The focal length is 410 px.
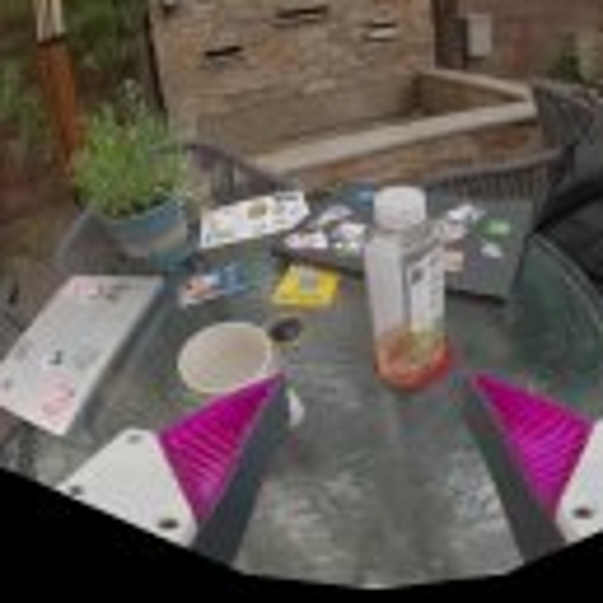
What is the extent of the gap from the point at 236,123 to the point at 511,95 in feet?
7.30

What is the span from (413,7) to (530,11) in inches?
54.21

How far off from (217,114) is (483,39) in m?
2.62

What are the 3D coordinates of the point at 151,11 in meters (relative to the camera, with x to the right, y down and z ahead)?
(-1.327, -2.162, 2.479)

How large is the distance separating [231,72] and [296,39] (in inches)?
24.41

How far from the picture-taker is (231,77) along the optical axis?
2.97 meters

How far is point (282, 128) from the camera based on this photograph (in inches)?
130.74

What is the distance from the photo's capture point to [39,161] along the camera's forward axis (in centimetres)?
252.7

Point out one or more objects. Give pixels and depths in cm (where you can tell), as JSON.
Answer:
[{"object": "round glass table", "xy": [366, 446]}, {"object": "clear plastic bottle", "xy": [409, 282]}, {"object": "potted plant", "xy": [137, 170]}, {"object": "white sheet", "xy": [67, 352]}, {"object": "brick fireplace", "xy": [296, 16], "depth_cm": 277.5}, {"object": "small white cup", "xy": [226, 362]}]

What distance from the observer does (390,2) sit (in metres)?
2.83

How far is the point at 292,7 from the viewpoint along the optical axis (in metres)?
2.72

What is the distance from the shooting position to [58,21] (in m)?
1.69

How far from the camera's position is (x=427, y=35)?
120.38 inches

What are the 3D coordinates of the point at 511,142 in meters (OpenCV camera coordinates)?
(1.316, -0.974, 2.185)

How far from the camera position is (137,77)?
105.03 inches
